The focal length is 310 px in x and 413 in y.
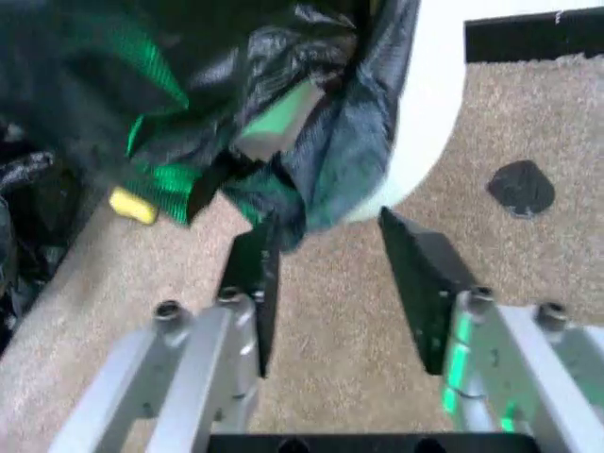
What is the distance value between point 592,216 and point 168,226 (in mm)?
604

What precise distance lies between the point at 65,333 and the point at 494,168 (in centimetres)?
68.8

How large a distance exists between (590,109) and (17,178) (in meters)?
0.83

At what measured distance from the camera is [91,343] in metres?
0.49

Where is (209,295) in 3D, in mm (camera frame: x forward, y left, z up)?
(462, 134, -75)

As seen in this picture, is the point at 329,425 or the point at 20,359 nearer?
the point at 329,425

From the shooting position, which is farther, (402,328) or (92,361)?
(92,361)

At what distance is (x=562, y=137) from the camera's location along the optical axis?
375mm

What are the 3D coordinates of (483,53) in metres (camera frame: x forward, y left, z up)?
(0.462, -0.285, 0.203)

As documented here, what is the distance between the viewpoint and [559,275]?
310mm

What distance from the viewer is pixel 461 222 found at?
37.1cm

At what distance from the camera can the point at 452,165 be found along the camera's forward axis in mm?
409

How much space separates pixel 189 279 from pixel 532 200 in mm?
479

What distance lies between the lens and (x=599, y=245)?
0.31 metres

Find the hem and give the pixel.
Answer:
[312,178]

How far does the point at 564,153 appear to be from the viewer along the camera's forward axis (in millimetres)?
365

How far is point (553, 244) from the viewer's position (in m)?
0.33
